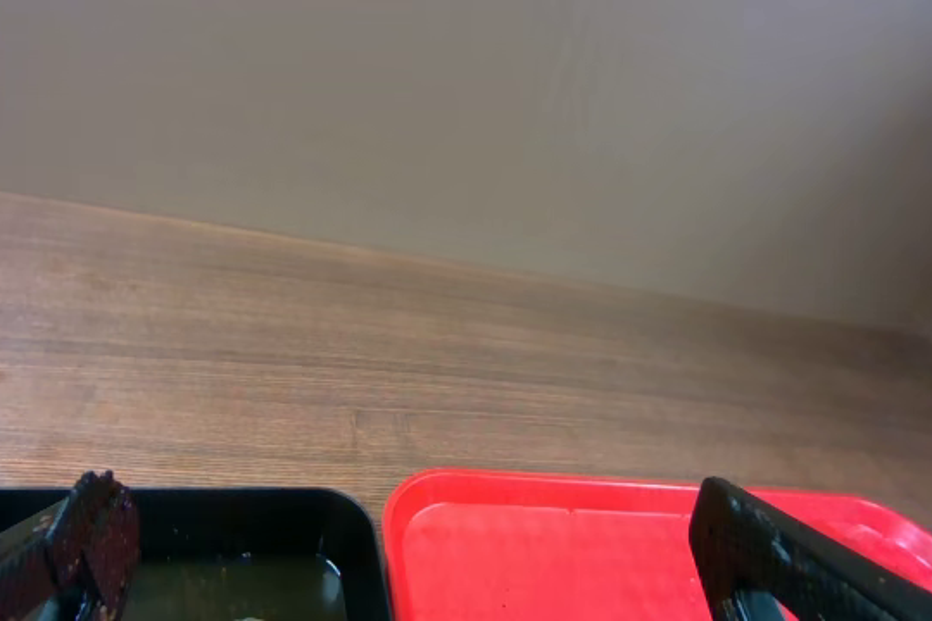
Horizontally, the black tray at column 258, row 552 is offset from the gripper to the left.
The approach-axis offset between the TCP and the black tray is 119 millimeters.
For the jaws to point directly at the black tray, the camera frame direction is down.
